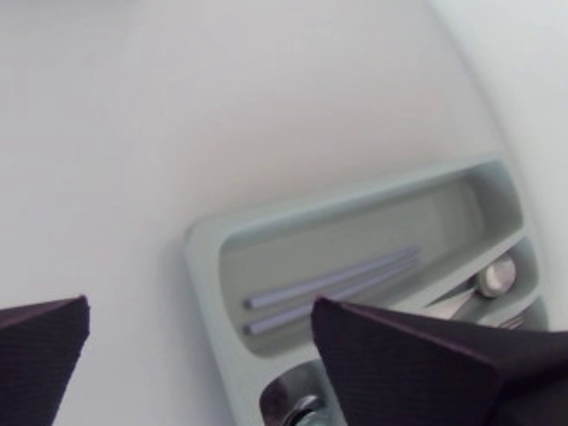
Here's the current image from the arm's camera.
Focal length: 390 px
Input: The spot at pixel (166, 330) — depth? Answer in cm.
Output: approx. 20.6 cm
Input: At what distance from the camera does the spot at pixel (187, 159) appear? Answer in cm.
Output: approx. 24.5 cm
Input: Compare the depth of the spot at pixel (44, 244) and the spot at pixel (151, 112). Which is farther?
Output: the spot at pixel (151, 112)
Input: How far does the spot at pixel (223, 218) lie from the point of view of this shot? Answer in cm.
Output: approx. 20.7 cm
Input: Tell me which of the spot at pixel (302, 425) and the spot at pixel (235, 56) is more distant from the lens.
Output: the spot at pixel (235, 56)
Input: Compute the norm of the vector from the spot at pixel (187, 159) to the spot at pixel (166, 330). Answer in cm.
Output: approx. 10.8 cm
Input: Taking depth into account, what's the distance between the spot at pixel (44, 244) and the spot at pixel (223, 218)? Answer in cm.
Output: approx. 10.0 cm
